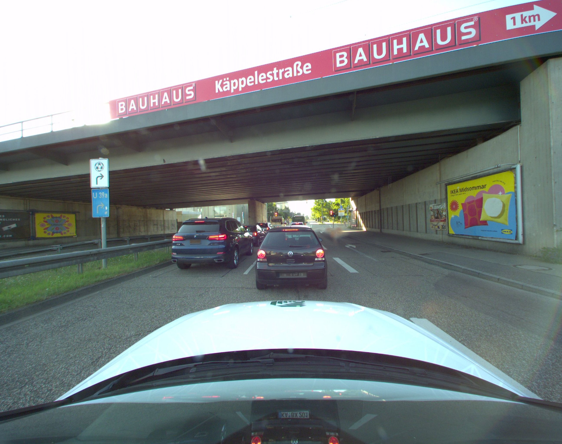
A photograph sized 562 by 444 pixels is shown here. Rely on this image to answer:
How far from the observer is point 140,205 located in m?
36.3

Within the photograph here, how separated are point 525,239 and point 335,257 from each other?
6.48 m

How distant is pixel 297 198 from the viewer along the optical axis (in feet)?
107

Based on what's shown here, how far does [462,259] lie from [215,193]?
22267 mm

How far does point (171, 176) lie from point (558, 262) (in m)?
19.1

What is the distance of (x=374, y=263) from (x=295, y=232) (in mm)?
4382

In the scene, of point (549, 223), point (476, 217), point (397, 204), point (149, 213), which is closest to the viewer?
point (549, 223)

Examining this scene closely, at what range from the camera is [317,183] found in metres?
20.1

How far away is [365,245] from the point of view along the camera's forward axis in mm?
13770

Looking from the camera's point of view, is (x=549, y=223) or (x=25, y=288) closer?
(x=25, y=288)

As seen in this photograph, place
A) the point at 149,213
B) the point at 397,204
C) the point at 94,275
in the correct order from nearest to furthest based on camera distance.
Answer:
the point at 94,275 → the point at 397,204 → the point at 149,213

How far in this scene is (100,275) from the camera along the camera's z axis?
5.72 metres

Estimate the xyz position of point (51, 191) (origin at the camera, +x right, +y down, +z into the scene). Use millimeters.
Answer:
(-20670, -2590, 18638)

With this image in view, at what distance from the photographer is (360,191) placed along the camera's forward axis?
27563 mm

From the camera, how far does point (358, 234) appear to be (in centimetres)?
2069

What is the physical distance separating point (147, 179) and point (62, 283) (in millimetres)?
13182

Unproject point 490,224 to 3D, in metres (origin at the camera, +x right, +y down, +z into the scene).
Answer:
(8.32, 0.16, 8.50)

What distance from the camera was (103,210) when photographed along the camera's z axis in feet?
92.2

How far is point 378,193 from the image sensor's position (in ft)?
71.7

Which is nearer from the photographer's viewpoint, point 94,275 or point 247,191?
point 94,275

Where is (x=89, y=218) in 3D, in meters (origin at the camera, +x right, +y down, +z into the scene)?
(-24.41, -0.27, 26.23)

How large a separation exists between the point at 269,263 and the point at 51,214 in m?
30.3

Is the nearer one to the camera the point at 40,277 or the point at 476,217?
the point at 40,277
